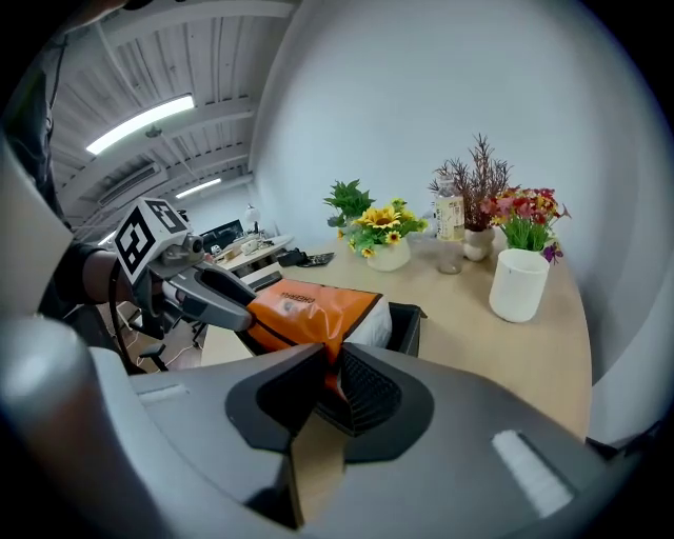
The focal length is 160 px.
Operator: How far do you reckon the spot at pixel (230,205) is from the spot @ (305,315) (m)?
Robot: Approx. 5.503 metres
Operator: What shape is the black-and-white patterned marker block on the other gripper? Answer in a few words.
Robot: Roughly a cube
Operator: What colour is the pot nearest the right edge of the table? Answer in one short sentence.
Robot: The pot is white.
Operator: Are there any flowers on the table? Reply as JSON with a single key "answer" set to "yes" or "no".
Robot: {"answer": "yes"}
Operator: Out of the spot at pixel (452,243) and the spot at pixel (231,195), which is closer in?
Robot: The spot at pixel (452,243)
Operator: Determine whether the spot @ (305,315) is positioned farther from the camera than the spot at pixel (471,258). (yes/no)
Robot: No
